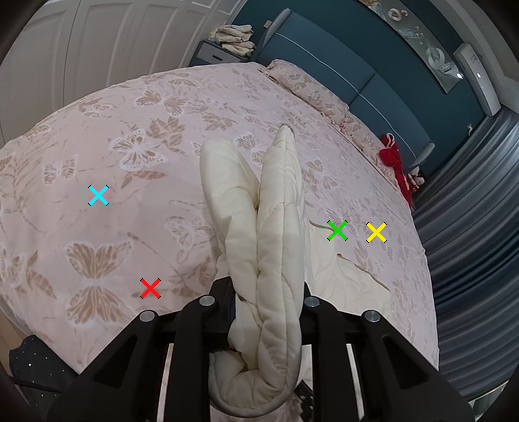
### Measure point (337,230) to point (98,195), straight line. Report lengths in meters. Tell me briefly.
Somewhere around 0.548 m.

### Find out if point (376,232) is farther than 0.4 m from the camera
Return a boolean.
true

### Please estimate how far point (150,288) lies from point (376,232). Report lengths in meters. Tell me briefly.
~0.751 m

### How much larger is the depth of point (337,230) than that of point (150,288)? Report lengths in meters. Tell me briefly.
My estimate is 0.305 m.

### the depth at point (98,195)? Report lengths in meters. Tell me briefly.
Point (98,195) sits about 0.228 m away.

